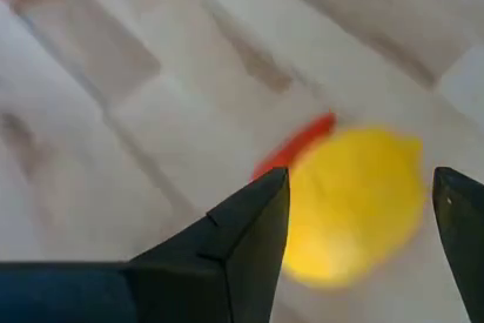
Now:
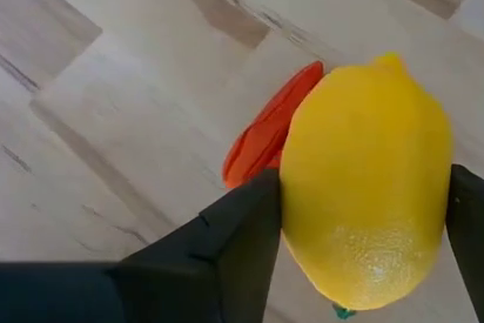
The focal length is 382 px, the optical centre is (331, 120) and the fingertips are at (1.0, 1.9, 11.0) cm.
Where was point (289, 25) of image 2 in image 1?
[308, 78]
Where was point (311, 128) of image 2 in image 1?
[322, 169]
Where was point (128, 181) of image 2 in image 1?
[174, 184]
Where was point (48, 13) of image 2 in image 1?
[123, 48]
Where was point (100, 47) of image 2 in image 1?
[161, 80]
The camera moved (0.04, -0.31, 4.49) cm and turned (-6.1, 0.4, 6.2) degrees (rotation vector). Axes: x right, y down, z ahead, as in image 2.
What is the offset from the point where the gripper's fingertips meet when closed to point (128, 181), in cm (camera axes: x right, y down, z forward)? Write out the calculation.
Match in image 1: (174, 184)
Lens distortion: small
Without the rotation = (174, 184) rotated by (6.1, -0.4, -6.2) degrees = (179, 159)
Parallax in x = 179 - 128 = 51 px
Pixels from centre = 179 - 331 = -152 px
Depth = (focal length * move right - pixels from centre * move ahead) / parallax = (382 * 0.04 - (-152) * 4.49) / 51 = (15.28 - (-682.48)) / 51 = 697.76 / 51 = 13.7 cm
Right of the camera = (x - centre x) * depth / focal length = (128 - 331) * 13.7 / 382 = -7.3 cm
Down from the camera = (y - centre y) * depth / focal length = (181 - 120) * 13.7 / 382 = 2.2 cm
Offset = (right, down, depth) - fingertips = (-7.3, 2.2, 13.7) - (1.0, 1.9, 11.0) = (-8.3, 0.3, 2.7) cm
Would the fingertips close on that exact spot? no
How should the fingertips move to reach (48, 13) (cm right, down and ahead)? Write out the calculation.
Match in image 1: (123, 48)
Lens distortion: small
Without the rotation = (123, 48) rotated by (6.1, -0.4, -6.2) degrees = (106, 29)
Parallax in x = 106 - 48 = 58 px
Pixels from centre = 106 - 331 = -225 px
Depth = (focal length * move right - pixels from centre * move ahead) / parallax = (382 * 0.04 - (-225) * 4.49) / 58 = (15.28 - (-1010.25)) / 58 = 1025.53 / 58 = 17.7 cm
Right of the camera ~ -13.3 cm
Down from the camera ~ -5.1 cm
Offset = (right, down, depth) - fingertips = (-13.3, -5.1, 17.7) - (1.0, 1.9, 11.0) = (-14.3, -7.0, 6.7) cm
Would the fingertips close on that exact spot? no
